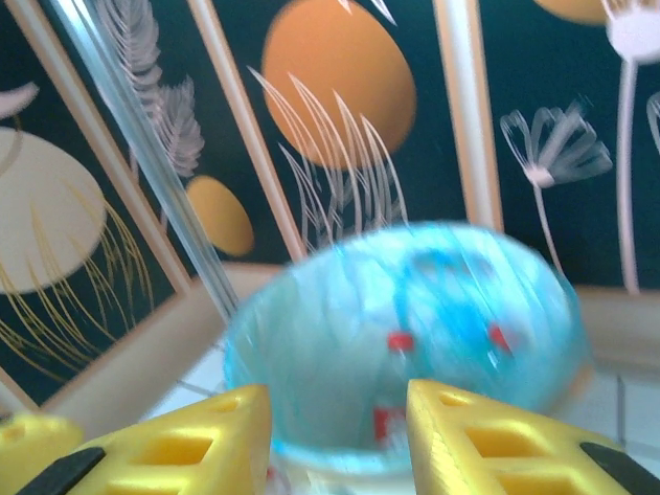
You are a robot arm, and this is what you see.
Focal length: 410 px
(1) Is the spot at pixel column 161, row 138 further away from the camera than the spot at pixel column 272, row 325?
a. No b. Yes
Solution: b
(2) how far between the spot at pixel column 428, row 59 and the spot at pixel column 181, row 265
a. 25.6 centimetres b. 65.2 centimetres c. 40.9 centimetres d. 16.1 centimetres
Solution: b
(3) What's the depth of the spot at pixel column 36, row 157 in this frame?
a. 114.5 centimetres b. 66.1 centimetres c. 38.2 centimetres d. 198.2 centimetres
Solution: b
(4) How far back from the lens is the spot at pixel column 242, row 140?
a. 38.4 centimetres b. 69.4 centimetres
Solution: b
